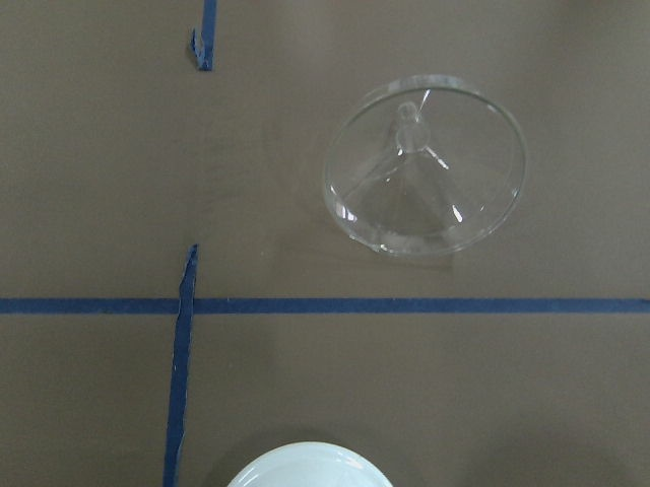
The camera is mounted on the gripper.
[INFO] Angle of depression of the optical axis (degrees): 70
